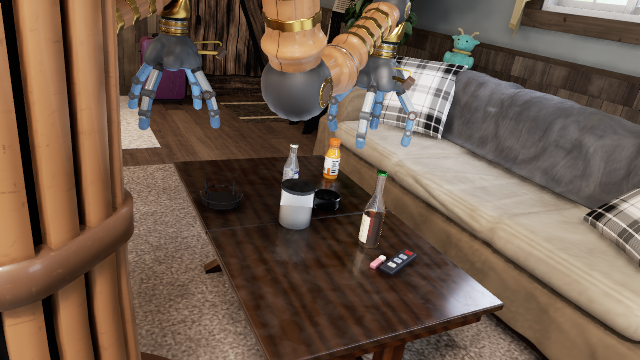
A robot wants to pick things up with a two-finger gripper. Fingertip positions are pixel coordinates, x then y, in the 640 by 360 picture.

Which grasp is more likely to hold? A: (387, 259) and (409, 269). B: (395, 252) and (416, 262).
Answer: A

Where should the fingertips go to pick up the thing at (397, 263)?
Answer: [[387, 258], [409, 270]]

